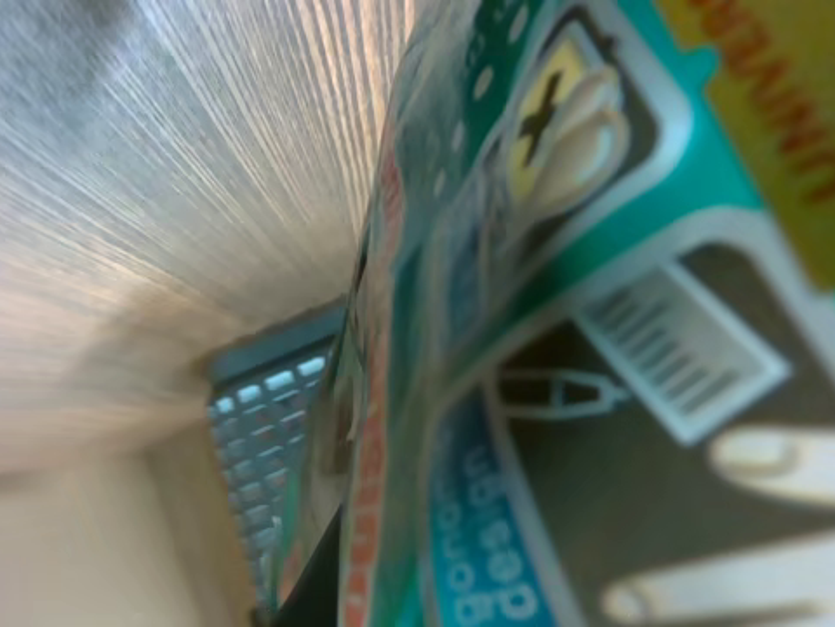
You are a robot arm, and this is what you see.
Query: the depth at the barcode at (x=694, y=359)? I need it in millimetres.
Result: 51
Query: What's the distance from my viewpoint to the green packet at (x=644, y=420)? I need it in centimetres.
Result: 5
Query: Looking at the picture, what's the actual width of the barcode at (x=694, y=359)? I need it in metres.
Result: 0.01
